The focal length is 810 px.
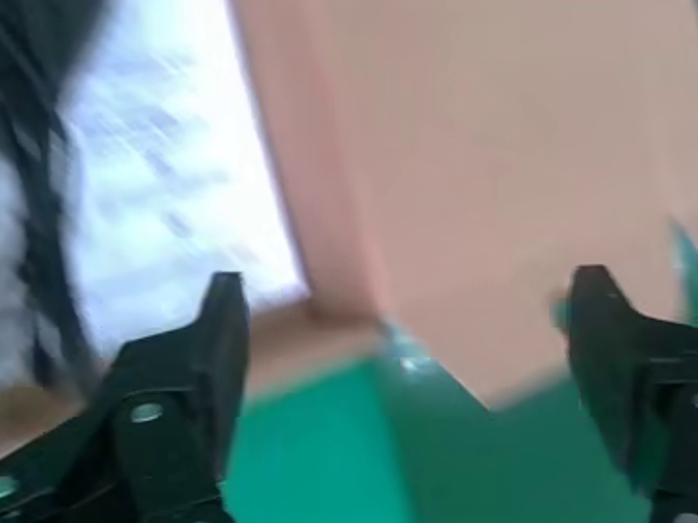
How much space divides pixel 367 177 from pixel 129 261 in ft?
0.322

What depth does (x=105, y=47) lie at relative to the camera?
301mm

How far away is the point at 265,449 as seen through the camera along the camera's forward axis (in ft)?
1.094

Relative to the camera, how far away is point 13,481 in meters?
0.101

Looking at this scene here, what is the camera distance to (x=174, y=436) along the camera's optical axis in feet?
0.350

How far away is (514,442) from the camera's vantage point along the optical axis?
1.317 feet

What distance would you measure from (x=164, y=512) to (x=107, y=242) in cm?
21.9

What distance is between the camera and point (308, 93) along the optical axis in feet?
1.065

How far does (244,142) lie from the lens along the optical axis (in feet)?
1.087

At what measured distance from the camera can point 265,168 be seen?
1.100 feet

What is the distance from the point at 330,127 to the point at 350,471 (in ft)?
0.487

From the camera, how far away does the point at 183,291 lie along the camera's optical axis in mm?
312

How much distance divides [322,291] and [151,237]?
7.4cm

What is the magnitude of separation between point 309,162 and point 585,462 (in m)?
0.225

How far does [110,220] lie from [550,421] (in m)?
0.244

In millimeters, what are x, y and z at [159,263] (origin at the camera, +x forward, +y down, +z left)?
(308, 1, 72)

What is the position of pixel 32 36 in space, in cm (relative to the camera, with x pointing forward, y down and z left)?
(26.9, -7.4, 10.4)

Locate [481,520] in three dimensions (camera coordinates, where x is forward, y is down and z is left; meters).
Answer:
(0.387, 0.124, -0.064)
